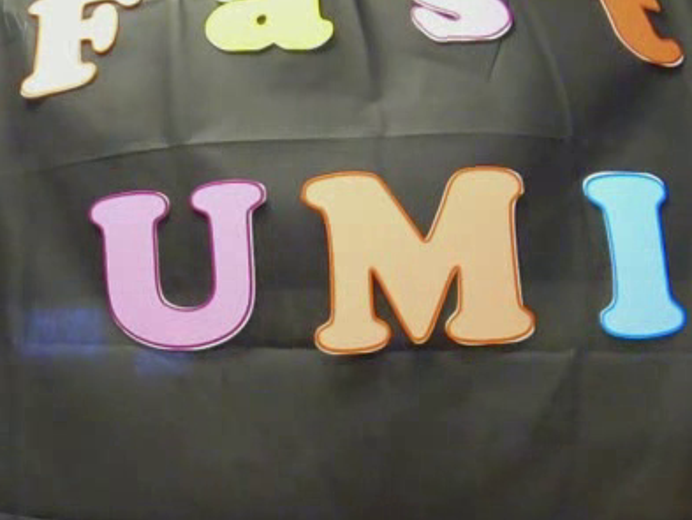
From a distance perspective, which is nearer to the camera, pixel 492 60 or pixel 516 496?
pixel 516 496

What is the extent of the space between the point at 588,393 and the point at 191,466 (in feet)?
2.036

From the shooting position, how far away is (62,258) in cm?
84.7

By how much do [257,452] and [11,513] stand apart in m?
0.472

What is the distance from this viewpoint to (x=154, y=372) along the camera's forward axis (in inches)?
31.10

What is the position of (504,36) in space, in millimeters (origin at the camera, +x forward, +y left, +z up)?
(851, -301, 425)

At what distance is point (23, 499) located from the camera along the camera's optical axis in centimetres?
74.5

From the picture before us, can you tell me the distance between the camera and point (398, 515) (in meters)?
0.740

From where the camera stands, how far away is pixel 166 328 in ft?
2.681

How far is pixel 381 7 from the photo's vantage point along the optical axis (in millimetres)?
877

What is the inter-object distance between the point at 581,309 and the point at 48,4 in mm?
1176

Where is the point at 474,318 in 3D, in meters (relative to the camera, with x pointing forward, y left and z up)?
(0.785, -0.188, -0.085)

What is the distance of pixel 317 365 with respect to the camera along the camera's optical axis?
0.783 meters

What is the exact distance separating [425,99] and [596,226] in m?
0.329

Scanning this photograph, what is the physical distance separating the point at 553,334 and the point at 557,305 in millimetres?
45

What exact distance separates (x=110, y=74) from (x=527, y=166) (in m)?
0.725

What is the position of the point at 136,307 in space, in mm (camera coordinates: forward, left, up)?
(827, 328, -82)

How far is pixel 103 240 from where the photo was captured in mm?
850

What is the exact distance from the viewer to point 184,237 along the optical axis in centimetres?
84.7

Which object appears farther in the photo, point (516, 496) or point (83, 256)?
point (83, 256)
